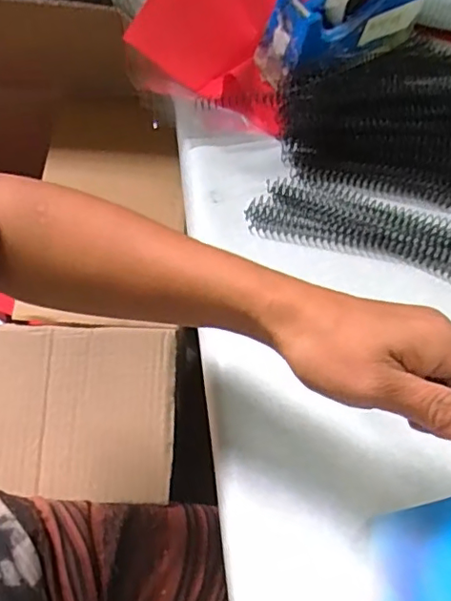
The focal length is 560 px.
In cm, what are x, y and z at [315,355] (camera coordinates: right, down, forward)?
(4.2, 2.7, 26.5)

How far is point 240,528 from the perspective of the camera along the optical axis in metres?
0.359

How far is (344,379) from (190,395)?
48.1 centimetres

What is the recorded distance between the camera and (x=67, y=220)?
0.314 m

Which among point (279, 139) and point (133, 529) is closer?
point (133, 529)

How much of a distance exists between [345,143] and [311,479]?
295 millimetres

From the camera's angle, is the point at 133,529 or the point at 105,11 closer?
the point at 133,529

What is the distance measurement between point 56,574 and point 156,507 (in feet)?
0.357

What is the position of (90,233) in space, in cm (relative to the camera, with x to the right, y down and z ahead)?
(-7.7, -3.7, 31.0)

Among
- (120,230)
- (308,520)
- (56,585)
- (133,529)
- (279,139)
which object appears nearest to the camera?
(120,230)

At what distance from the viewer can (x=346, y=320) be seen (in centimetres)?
26.7

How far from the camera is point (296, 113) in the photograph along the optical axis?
0.499m

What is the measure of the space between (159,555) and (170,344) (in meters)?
0.198

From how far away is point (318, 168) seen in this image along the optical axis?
0.515m

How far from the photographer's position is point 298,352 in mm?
273

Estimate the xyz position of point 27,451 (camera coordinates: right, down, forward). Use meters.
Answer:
(-0.190, 0.145, 0.521)

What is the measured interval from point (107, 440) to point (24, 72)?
18.43 inches

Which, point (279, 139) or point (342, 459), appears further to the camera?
point (279, 139)

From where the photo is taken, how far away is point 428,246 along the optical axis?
0.475m

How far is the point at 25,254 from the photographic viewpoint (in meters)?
0.316

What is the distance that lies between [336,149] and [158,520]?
0.367 metres

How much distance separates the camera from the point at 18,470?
1.686 feet

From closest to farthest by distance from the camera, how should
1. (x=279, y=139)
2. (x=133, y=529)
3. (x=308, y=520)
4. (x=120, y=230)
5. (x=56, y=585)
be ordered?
(x=120, y=230), (x=308, y=520), (x=56, y=585), (x=133, y=529), (x=279, y=139)
